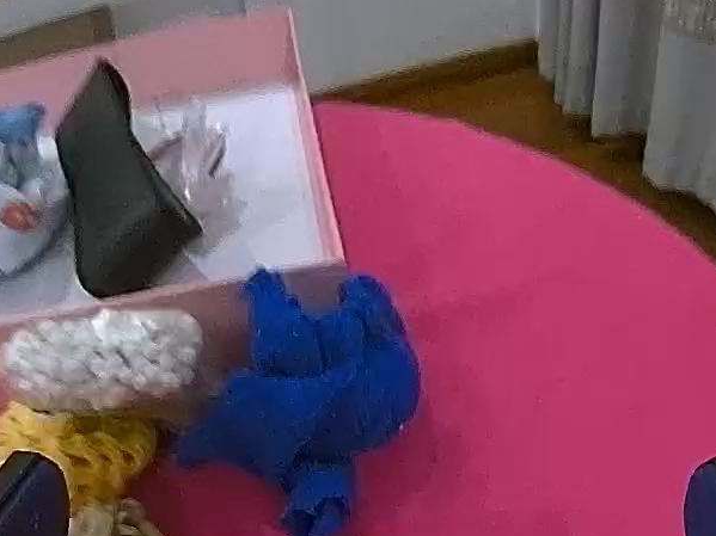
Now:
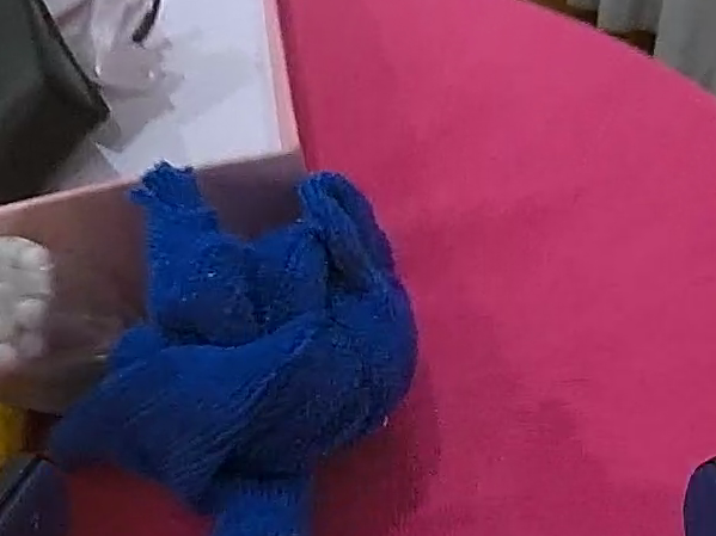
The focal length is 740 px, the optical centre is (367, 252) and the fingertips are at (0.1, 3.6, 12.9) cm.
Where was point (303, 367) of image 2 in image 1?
[350, 392]
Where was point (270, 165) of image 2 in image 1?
[327, 270]
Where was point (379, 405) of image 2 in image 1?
[397, 418]
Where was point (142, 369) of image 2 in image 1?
[247, 396]
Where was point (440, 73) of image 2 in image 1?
[438, 197]
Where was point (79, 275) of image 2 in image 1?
[208, 338]
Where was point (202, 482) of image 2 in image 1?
[285, 465]
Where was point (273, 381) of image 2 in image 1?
[331, 400]
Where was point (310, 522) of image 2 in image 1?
[356, 489]
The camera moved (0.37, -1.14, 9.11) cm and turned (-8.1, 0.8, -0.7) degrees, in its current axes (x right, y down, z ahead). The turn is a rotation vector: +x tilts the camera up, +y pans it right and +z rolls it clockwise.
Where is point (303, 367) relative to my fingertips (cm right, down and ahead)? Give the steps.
Match in image 1: (350, 392)
Lens distortion: small
Corrected for the turn = (350, 392) rotated by (8.1, -0.8, 0.7) degrees = (339, 286)
Parallax in y = 286 - 367 = -81 px
Pixels from centre = 286 - 252 = 34 px
Depth = (focal length * move down - pixels from centre * move ahead) / parallax = (740 * (-1.14) - 34 * 9.11) / (-81) = (-843.6 - 309.74) / (-81) = -1153.34 / (-81) = 14.2 cm
Right of the camera = (x - centre x) * depth / focal length = (303 - 367) * 14.2 / 740 = -1.2 cm
Down from the camera = (y - centre y) * depth / focal length = (367 - 252) * 14.2 / 740 = 2.2 cm
Offset = (right, down, depth) - fingertips = (-1.2, 2.2, 14.2) - (0.1, 3.6, 12.9) = (-1.3, -1.4, 1.3) cm
Would closing now pinch that exact spot? no
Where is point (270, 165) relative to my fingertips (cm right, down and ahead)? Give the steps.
Match in image 1: (327, 270)
Lens distortion: small
Corrected for the turn = (327, 270) rotated by (8.1, -0.8, 0.7) degrees = (317, 164)
Parallax in x = 317 - 270 = 47 px
Pixels from centre = 317 - 367 = -50 px
Depth = (focal length * move right - pixels from centre * move ahead) / parallax = (740 * 0.37 - (-50) * 9.11) / 47 = (273.8 - (-455.5)) / 47 = 729.3 / 47 = 15.5 cm
Right of the camera = (x - centre x) * depth / focal length = (270 - 367) * 15.5 / 740 = -2.0 cm
Down from the camera = (y - centre y) * depth / focal length = (165 - 252) * 15.5 / 740 = -1.8 cm
Offset = (right, down, depth) - fingertips = (-2.0, -1.8, 15.5) - (0.1, 3.6, 12.9) = (-2.1, -5.4, 2.6) cm
Would closing now pinch that exact spot? no
